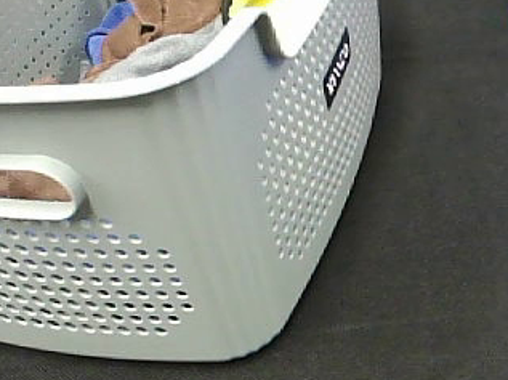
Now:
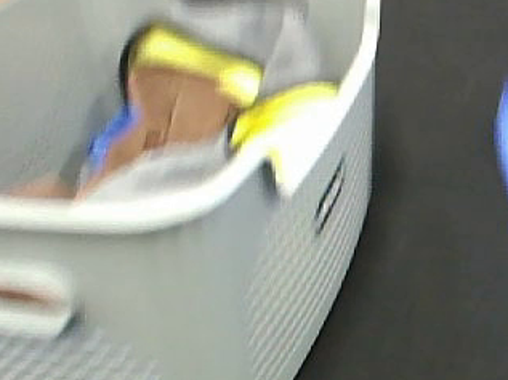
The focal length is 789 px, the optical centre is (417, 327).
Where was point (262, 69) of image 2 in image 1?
out of view
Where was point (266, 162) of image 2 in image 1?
[263, 17]
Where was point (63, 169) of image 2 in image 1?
[63, 71]
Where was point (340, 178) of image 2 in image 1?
[347, 48]
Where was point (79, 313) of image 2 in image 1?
[86, 195]
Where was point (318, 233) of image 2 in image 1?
[329, 103]
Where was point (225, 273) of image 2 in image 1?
[232, 139]
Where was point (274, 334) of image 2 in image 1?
[294, 210]
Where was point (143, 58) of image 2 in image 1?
out of view
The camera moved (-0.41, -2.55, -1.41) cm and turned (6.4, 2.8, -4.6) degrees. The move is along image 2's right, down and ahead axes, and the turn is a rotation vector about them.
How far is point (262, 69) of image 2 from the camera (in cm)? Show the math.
In image 1: out of view, so can't triangulate
Depth ≈ 58.2 cm
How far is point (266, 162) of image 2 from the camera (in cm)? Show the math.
In image 1: (263, 17)
Lens distortion: small
Without the rotation = (263, 17) rotated by (-6.4, -2.8, 4.6) degrees = (250, 100)
Shift in y = 100 - 162 = -62 px
Pixels from centre = 100 - 327 = -227 px
Depth = (focal length × move down - pixels from centre × move ahead) / shift = (789 × (-2.55) - (-227) × (-1.41)) / (-62) = (-2011.95 - 320.07) / (-62) = -2332.02 / (-62) = 37.6 cm
